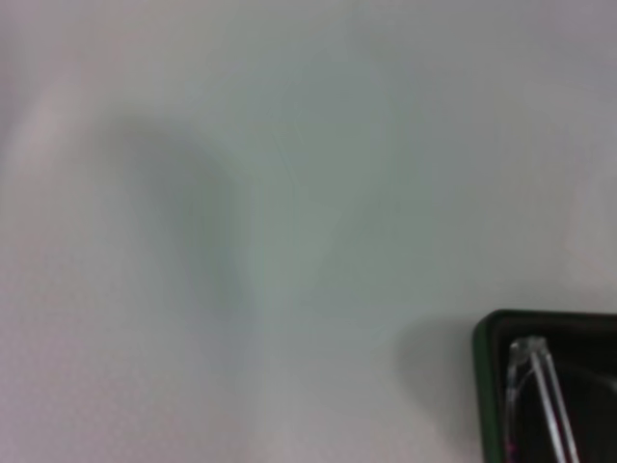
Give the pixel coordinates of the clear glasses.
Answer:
[540, 387]

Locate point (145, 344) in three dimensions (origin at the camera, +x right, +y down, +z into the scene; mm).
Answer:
(-64, 42, 220)

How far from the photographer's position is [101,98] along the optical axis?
0.26 metres

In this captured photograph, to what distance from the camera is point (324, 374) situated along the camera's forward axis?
22.2 cm

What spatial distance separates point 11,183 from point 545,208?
22.7cm

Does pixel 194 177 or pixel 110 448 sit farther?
pixel 194 177

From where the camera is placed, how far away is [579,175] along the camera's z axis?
10.53 inches

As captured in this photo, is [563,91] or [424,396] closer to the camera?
[424,396]

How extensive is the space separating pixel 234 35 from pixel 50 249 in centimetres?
13.1

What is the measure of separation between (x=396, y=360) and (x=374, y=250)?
0.05m

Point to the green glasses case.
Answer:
(487, 338)

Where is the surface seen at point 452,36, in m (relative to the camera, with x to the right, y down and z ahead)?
(0.069, -0.098, 0.293)

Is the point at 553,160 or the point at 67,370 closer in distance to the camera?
the point at 67,370

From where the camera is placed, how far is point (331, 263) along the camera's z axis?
0.24 metres

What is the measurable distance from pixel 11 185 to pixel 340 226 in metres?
0.14

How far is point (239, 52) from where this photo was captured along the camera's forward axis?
0.910ft

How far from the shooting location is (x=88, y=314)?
8.75 inches

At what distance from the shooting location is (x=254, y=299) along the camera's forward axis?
230 mm

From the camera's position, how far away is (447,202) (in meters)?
0.26
